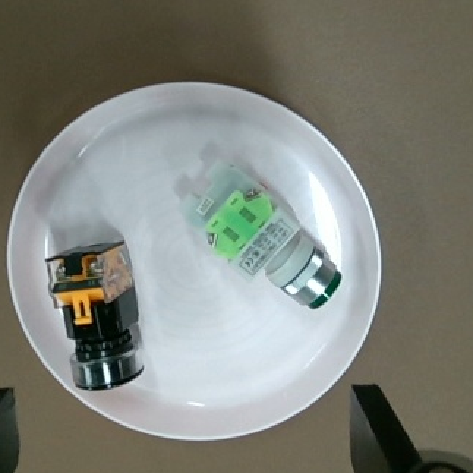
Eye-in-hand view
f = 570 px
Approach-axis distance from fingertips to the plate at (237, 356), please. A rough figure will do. 5 inches.
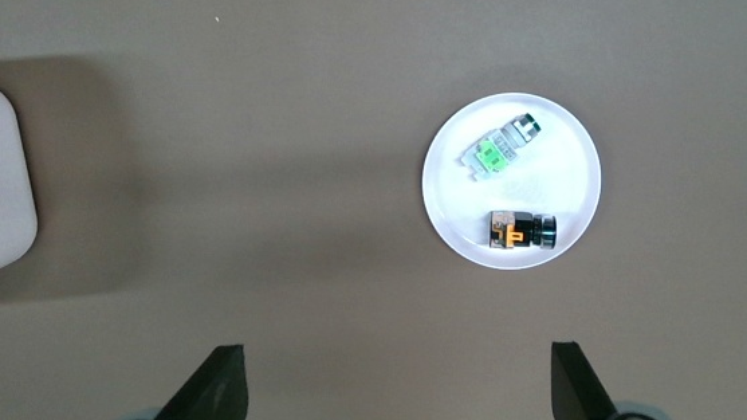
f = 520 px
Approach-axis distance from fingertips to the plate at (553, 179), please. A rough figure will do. 15 inches.
